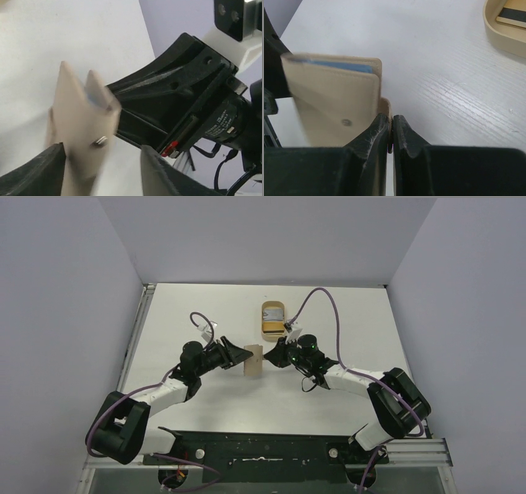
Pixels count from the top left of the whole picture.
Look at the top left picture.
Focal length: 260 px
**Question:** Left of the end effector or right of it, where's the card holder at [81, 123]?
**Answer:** left

